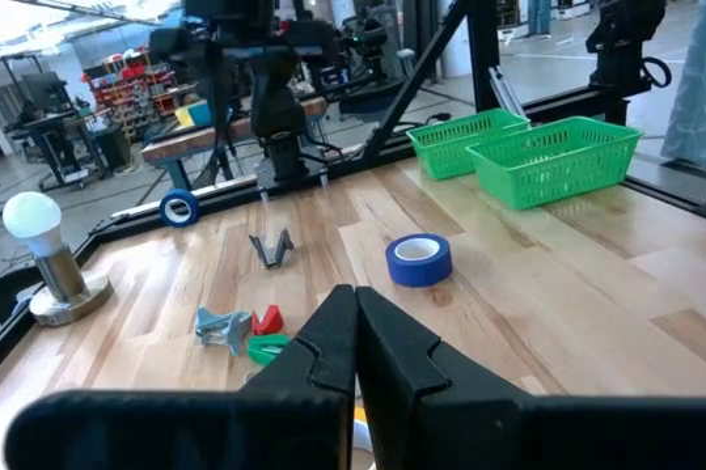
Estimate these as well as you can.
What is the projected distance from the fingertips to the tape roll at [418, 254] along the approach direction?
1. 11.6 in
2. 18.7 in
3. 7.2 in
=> 1
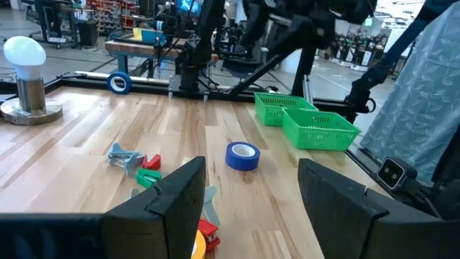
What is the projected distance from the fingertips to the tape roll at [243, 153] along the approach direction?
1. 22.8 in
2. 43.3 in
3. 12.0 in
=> 3
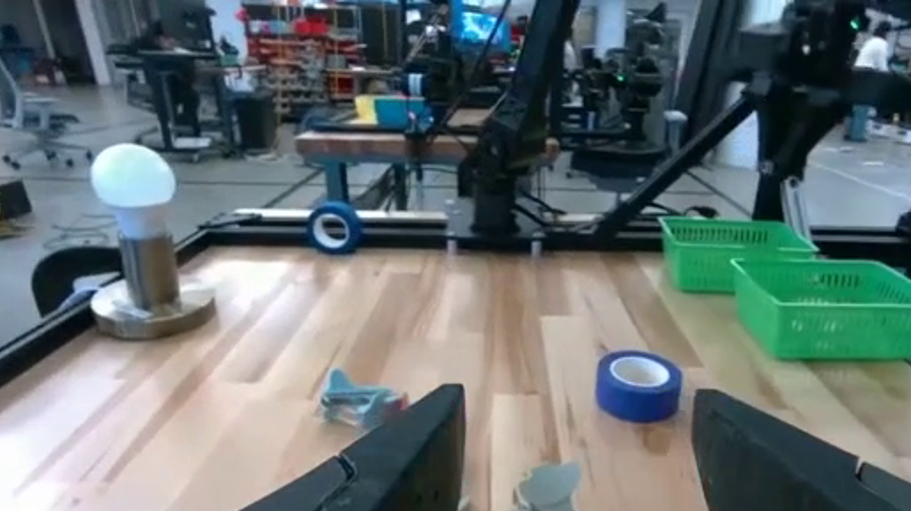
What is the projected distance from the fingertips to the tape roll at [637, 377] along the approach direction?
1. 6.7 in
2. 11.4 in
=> 2
